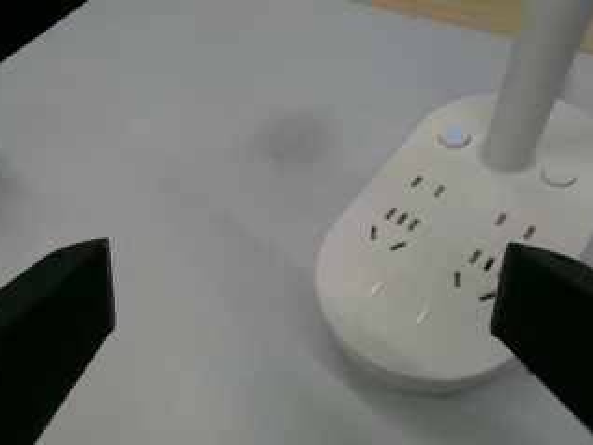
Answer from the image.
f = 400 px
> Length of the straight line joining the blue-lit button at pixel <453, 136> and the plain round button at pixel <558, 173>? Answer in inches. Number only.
2.1
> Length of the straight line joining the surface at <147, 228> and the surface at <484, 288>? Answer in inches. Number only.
8.2
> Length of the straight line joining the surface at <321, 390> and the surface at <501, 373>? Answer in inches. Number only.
3.2
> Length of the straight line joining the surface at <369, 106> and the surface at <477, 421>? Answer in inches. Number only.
8.1
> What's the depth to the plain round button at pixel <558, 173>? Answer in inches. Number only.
7.9
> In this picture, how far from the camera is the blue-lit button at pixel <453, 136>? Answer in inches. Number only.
8.9
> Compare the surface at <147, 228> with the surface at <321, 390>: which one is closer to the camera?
surface at <321, 390>
